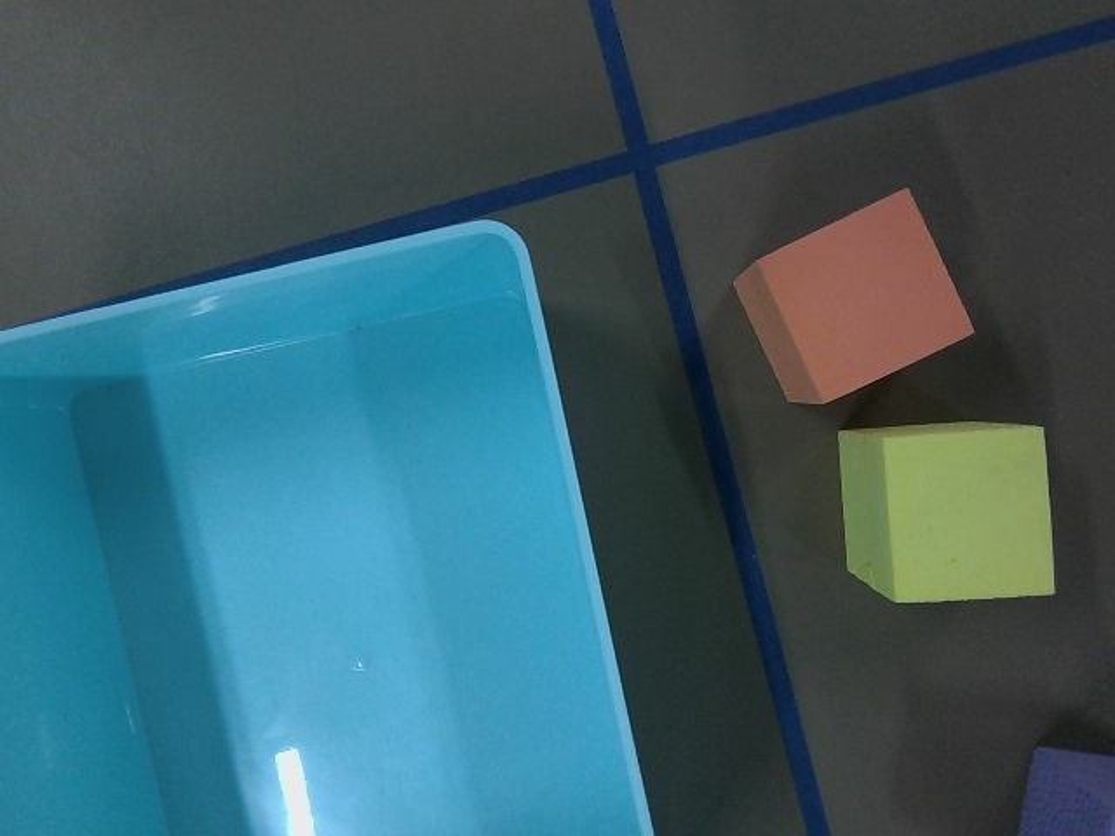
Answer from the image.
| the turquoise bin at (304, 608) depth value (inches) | 14.7 |
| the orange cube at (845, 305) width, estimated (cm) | 7.7 |
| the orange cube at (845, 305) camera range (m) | 0.304 |
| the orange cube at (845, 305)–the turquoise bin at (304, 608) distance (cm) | 26.9 |
